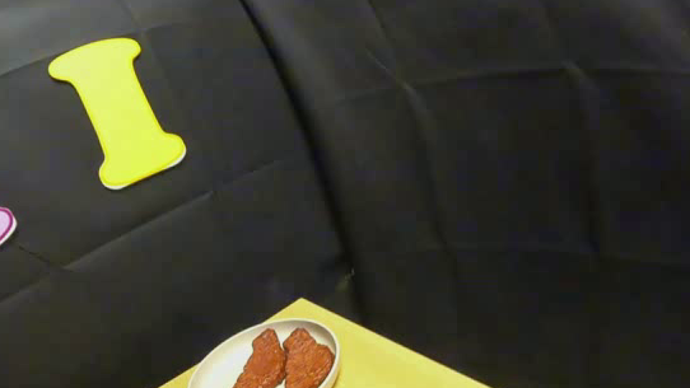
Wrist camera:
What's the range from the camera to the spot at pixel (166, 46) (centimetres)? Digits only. 69.4
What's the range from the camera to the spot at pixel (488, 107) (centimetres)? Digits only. 68.4
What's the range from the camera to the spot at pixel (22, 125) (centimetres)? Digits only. 49.7
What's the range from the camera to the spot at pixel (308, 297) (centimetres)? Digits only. 82.7
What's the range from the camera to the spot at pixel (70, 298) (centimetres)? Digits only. 50.8
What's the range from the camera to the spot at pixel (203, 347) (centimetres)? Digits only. 64.9
